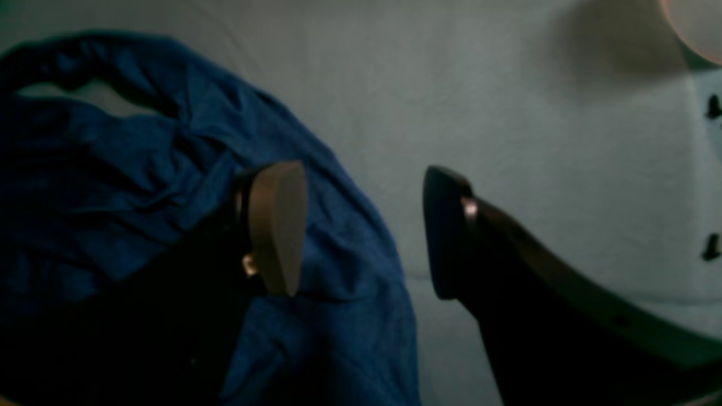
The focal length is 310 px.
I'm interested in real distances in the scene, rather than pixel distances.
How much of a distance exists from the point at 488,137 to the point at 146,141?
25.6 cm

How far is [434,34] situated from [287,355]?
0.26 metres

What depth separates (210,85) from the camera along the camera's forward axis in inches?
9.47

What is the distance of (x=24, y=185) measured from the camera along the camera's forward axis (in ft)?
0.87

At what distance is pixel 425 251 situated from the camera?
0.688 ft

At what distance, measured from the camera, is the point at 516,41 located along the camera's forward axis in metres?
0.23

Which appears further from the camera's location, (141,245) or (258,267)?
(141,245)

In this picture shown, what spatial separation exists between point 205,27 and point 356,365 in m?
0.30

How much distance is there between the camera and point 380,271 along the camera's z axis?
0.21m

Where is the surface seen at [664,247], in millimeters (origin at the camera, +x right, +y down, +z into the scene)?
(190, 28, 192)

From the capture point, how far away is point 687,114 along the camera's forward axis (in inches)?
7.93

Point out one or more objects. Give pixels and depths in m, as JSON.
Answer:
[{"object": "t-shirt", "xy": [113, 168], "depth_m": 0.238}]

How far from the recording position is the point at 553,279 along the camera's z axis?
6.0cm

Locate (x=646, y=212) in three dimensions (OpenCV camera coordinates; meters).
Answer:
(0.182, 0.006, 0.196)

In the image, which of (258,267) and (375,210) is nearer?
(258,267)

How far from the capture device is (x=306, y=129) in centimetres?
23.7

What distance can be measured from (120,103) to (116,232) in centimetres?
12.1

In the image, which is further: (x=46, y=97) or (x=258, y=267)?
(x=46, y=97)
